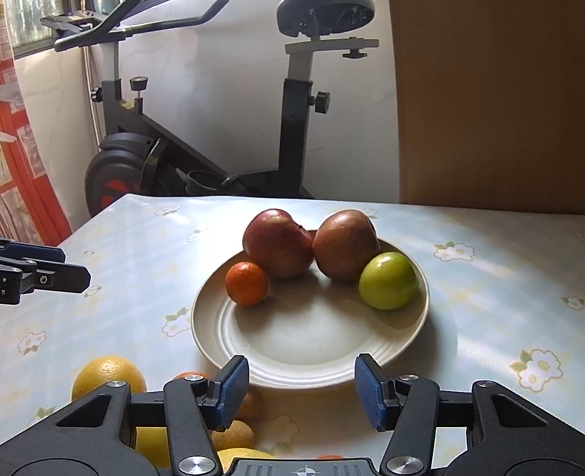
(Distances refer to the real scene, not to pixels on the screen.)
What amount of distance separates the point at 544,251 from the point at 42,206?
104.9cm

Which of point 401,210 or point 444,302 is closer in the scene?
point 444,302

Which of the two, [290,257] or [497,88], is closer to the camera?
[290,257]

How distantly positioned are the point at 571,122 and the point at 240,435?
1.688ft

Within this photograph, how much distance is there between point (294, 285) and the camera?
0.334m

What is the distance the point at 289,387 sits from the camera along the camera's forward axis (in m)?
0.208

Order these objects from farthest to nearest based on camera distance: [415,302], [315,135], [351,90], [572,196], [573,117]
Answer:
[315,135] → [351,90] → [572,196] → [573,117] → [415,302]

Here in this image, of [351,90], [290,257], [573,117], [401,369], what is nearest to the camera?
[401,369]

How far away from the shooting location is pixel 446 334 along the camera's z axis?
257 mm

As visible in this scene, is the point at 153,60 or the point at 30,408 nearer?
the point at 30,408

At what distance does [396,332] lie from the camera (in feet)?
0.847

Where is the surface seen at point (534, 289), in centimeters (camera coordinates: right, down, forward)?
(23.0, 4.2, 28.1)

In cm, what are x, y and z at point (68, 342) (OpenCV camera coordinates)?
(-23.9, 10.3, 31.4)

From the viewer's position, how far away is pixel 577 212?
403 mm

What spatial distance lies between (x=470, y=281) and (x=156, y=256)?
1.200ft

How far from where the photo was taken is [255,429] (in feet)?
0.697

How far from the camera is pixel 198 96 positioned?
1143 millimetres

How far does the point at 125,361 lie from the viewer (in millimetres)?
225

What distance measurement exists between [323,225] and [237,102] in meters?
0.936

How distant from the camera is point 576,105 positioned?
0.335 meters

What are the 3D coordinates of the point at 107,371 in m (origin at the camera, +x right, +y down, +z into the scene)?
(-0.128, 0.087, 0.208)

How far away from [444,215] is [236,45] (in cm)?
90.4

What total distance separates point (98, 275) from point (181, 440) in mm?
424
